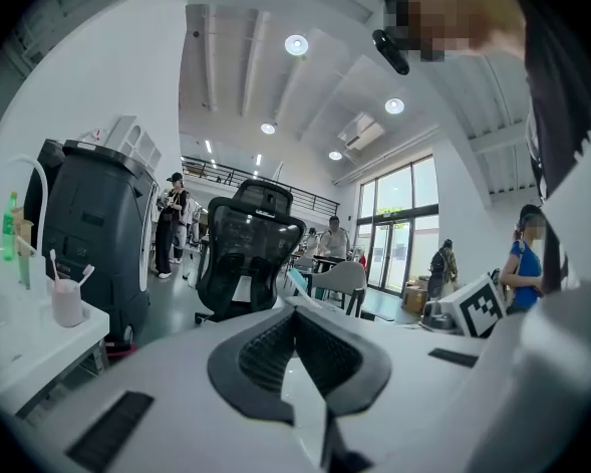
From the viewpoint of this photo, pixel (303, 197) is six hundred thirty-four centimetres away.
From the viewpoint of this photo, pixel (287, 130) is five hundred fifty-nine centimetres away.
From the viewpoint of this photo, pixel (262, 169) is six hundred twenty-two centimetres away.
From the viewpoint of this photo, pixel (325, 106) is four hundred twenty centimetres away.
